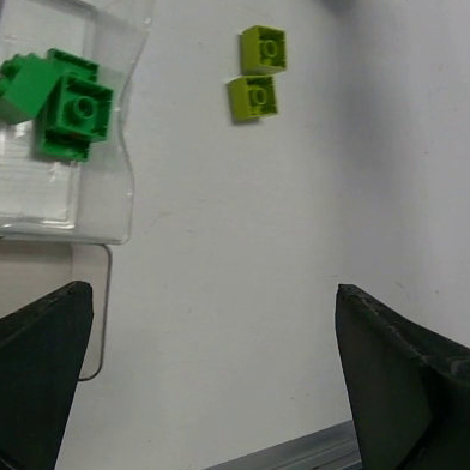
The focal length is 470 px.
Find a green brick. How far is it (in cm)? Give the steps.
Pixel: (263, 43)
Edge pixels: (263, 26), (263, 73)
Size in the image = 73 − 26 = 47 px
Actual size ≈ 3.6 cm
Depth = focal length × actual size / size in the image = 470 × 3.6 / 47 = 36.0 cm
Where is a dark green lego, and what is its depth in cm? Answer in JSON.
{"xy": [19, 91], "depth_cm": 25.1}
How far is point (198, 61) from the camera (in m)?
0.363
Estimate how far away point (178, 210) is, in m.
0.359
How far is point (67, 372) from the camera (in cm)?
12.9
